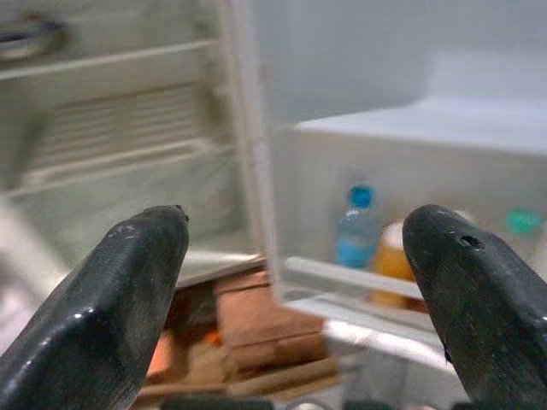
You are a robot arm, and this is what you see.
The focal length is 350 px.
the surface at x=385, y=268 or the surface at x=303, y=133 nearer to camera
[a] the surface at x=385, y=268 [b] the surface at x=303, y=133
b
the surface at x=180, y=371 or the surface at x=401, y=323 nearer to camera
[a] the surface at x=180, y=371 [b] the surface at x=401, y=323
b
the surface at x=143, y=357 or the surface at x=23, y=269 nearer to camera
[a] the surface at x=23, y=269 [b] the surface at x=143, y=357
b
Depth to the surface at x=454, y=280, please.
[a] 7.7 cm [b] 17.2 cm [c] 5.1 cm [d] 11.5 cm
a
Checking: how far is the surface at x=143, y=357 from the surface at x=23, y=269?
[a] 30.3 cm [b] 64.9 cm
b
